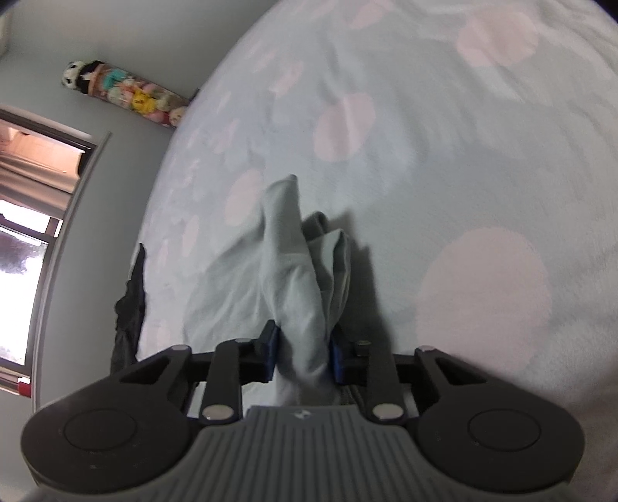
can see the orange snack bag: false
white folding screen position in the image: not in this picture
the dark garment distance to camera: 0.626 m
